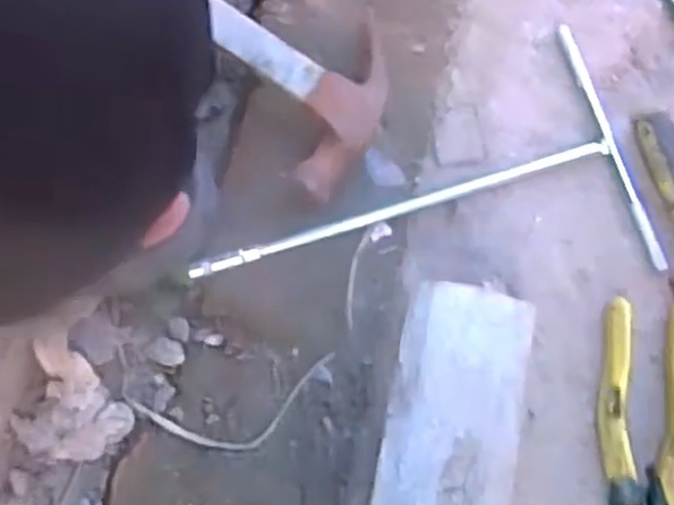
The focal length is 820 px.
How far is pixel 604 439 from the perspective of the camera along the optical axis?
0.484 meters

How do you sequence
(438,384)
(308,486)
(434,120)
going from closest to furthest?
(438,384) → (308,486) → (434,120)

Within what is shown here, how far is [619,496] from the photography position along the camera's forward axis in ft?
1.565

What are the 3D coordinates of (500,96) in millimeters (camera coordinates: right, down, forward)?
(113, -108, 562)

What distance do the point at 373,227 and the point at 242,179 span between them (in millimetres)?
99

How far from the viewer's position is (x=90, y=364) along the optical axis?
0.540 m

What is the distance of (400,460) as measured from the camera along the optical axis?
1.504ft

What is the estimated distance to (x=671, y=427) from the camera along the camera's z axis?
49.3 centimetres

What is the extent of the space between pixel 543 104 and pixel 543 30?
0.189 feet

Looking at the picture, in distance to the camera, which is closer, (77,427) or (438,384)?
(438,384)

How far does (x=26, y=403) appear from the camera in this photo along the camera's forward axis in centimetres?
55.6

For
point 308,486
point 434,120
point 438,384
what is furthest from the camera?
point 434,120

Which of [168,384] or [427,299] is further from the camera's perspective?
[168,384]

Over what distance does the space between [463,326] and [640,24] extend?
262 millimetres

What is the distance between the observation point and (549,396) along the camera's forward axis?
1.652ft

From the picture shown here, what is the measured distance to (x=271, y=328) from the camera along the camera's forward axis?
540mm

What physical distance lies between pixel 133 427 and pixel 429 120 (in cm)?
28.4

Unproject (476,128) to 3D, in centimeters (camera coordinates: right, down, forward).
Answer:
(9.5, -8.5, 55.5)

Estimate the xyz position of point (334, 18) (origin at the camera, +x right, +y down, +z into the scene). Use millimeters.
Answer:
(-1, -166, 582)

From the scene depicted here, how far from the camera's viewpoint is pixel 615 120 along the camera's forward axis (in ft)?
1.787

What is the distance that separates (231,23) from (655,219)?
0.987 feet

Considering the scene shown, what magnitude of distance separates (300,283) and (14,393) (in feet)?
0.658
